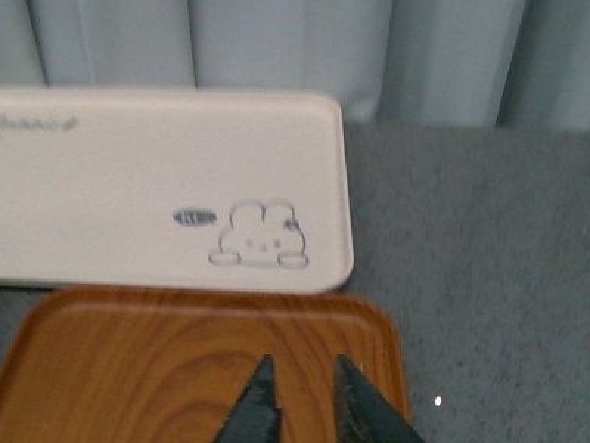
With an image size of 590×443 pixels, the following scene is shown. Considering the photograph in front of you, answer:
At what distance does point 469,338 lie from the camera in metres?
0.36

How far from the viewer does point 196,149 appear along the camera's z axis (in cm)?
51.4

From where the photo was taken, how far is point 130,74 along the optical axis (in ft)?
1.80

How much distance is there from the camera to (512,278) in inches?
15.95

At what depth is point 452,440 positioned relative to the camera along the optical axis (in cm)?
30.6

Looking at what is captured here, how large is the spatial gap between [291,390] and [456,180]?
0.26 meters

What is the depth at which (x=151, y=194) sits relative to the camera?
0.46m

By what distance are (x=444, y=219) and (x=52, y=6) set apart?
15.32 inches

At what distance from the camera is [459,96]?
1.850 feet

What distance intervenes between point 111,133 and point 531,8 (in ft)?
1.28

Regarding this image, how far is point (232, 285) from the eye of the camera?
0.39m

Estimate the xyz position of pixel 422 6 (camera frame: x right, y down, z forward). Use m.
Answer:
(0.108, -0.184, 0.519)

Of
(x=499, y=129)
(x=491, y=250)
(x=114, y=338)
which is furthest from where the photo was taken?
(x=499, y=129)

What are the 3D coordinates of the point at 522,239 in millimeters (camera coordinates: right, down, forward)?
(163, 14, 439)

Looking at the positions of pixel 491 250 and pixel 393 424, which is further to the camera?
pixel 491 250

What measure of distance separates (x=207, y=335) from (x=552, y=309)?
0.22 metres

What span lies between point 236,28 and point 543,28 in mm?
272

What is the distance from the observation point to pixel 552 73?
56.1 centimetres

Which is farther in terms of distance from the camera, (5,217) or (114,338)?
(5,217)

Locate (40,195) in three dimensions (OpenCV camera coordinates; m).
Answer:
(-0.205, -0.021, 0.457)

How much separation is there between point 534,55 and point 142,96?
1.206 ft

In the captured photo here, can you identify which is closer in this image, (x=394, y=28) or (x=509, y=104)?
(x=394, y=28)

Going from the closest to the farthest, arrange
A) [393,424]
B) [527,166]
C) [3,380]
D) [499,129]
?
[393,424]
[3,380]
[527,166]
[499,129]
